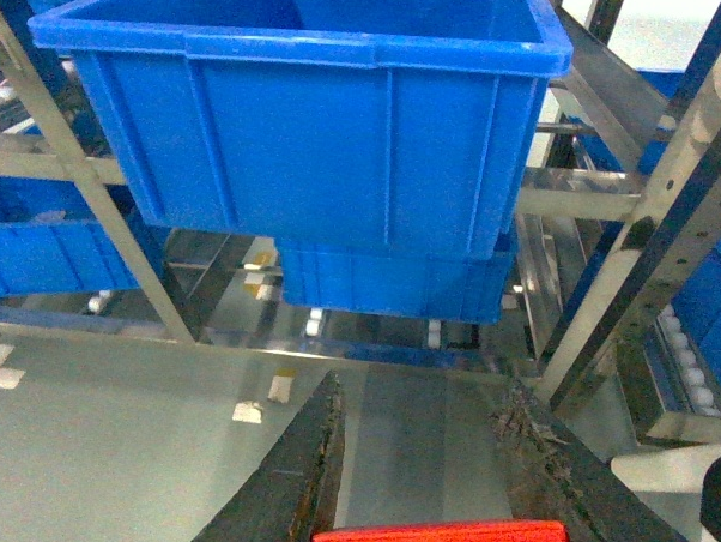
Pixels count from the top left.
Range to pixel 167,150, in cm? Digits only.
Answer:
38
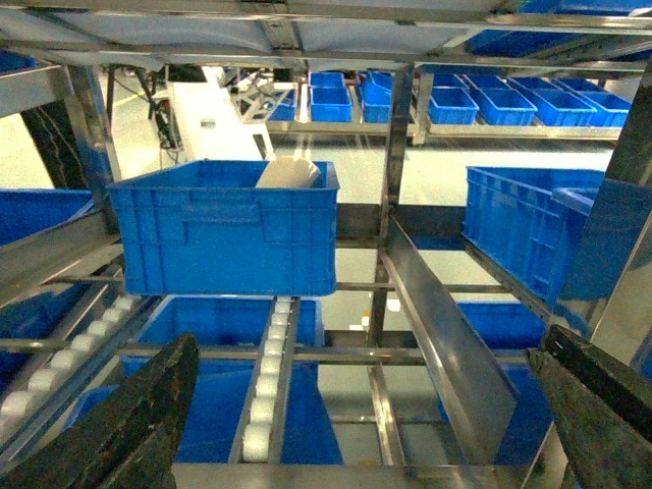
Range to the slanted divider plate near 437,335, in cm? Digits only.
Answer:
55
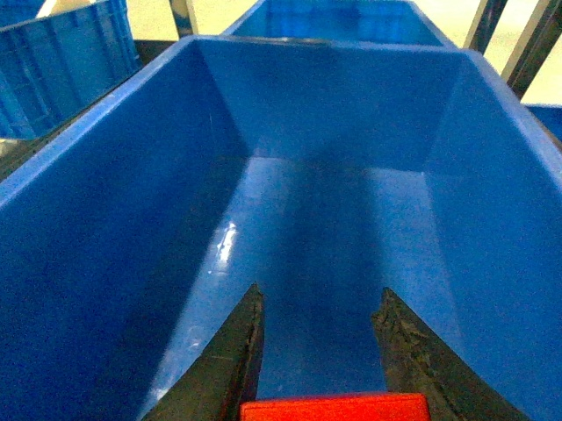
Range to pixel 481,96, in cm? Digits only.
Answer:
34
